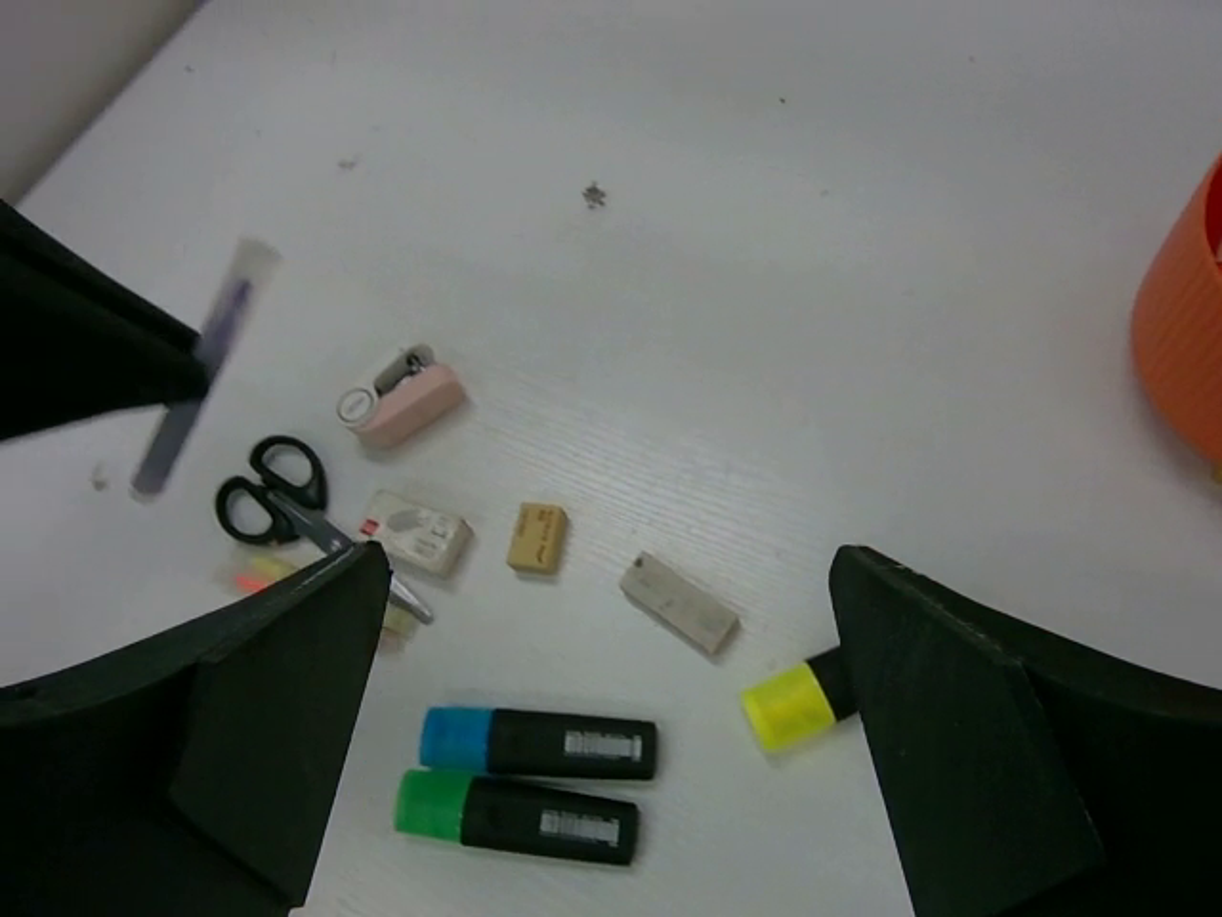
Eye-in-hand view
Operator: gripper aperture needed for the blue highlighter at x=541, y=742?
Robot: 2.6 centimetres
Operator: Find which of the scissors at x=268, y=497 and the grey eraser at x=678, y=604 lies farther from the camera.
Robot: the scissors
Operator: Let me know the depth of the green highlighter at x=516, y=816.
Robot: 31.1 centimetres
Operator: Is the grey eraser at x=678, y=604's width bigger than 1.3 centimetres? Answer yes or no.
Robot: yes
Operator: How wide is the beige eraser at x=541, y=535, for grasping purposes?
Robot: 2.6 centimetres
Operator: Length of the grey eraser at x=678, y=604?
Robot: 5.6 centimetres
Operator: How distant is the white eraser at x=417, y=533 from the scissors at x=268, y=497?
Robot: 10.6 centimetres
